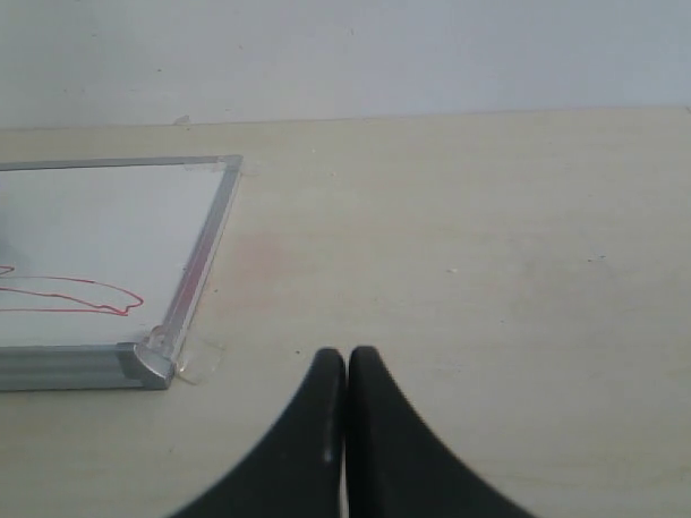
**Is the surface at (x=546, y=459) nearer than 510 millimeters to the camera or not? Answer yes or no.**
yes

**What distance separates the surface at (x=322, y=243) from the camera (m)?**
around 0.455 meters

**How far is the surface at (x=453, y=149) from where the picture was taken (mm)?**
around 580 millimeters

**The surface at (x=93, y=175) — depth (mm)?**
around 559 millimeters

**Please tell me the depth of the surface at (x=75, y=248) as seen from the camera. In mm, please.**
around 450 millimeters

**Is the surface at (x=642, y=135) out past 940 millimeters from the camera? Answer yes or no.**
no

